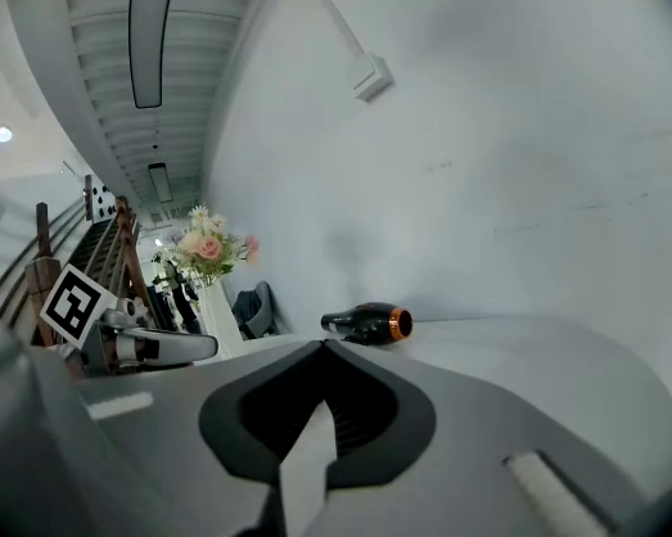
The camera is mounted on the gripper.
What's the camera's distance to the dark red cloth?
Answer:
not found
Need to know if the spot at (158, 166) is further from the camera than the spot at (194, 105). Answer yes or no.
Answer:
yes
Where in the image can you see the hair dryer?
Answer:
(368, 324)
